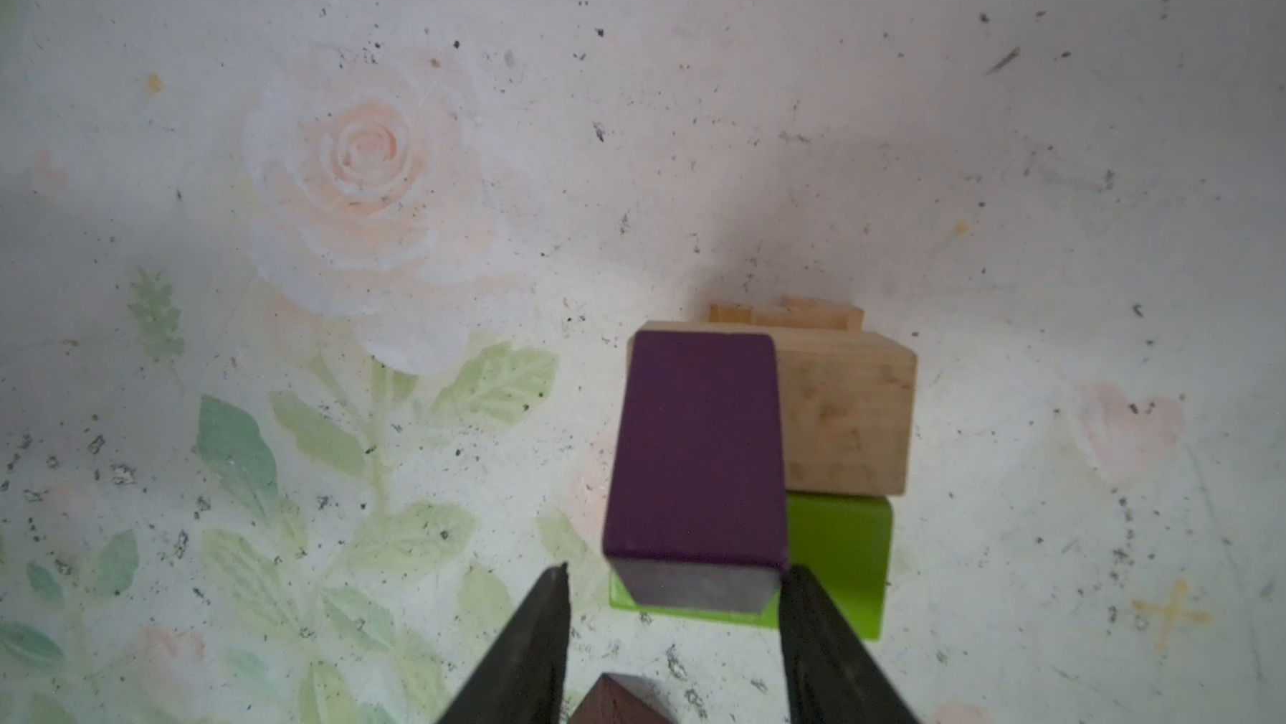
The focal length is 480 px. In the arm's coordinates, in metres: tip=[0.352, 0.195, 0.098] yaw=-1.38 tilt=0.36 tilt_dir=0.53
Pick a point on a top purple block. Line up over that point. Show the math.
Top purple block: at (699, 445)
Where the gripper would land: (670, 594)
Gap right in the image ≈ 0.006 m
Gap up in the image ≈ 0.030 m
Image right, in the arm's axes = (cos(yaw), sin(yaw)) = (cos(-1.38), sin(-1.38)) = (0.190, -0.982)
Image up, in the arm's axes = (-sin(yaw), cos(yaw)) = (0.982, 0.190)
Move = gap right × image right + gap up × image up = 0.006 × (0.190, -0.982) + 0.030 × (0.982, 0.190) = (0.031, 0.000) m
New position = tip + move = (0.352, 0.195) + (0.031, 0.000) = (0.383, 0.195) m
Length of the move = √(0.031² + 0.000²) = 0.031 m
Lined up before the move (within 0.02 m)? 0.031 ≥ 0.02, so no
